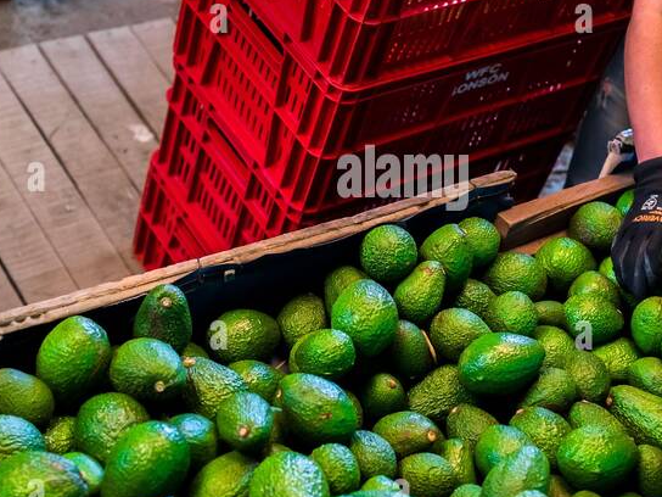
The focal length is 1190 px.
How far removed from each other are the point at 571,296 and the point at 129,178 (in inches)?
86.9

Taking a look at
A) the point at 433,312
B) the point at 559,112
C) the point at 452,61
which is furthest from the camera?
the point at 559,112

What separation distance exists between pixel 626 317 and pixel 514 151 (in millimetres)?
1091

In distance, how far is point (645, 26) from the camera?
3.04 metres

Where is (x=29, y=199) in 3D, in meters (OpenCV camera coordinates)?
(-1.08, -0.18, 4.34)

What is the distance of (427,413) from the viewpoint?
8.25 ft

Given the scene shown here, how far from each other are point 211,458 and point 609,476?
29.7 inches

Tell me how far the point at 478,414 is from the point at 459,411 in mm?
43

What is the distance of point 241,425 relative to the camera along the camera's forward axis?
2162mm

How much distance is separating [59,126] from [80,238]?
23.9 inches

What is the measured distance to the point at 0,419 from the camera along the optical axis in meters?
2.16

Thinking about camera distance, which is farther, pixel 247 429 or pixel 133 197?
pixel 133 197

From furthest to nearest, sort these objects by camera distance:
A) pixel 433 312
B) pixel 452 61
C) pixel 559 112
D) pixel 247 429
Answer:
pixel 559 112, pixel 452 61, pixel 433 312, pixel 247 429

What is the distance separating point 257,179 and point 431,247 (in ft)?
2.53

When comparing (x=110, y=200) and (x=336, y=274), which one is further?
(x=110, y=200)

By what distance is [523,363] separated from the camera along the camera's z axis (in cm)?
242

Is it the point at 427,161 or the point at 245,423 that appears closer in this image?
the point at 245,423

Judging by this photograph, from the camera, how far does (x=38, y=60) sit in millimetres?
4869

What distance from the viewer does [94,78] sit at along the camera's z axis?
191 inches

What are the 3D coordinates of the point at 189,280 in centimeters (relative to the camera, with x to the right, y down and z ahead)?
(-30, 7, 256)

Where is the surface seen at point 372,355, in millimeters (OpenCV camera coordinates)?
(89, 224, 2494)

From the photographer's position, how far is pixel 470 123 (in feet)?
11.5

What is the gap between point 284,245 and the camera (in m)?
2.66
